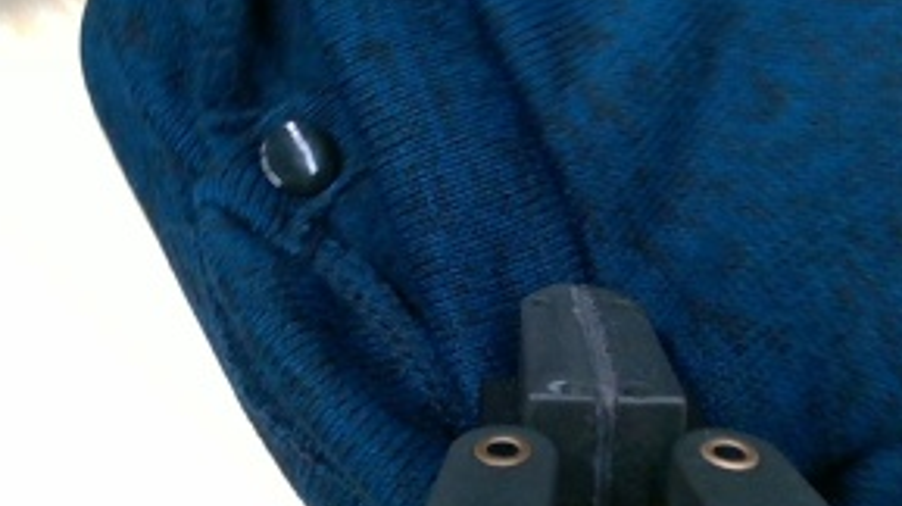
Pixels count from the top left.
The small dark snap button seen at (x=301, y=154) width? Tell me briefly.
Probably around 0.5 in.
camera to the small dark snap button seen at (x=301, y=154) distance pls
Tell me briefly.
It's roughly 4.9 in from the lens.
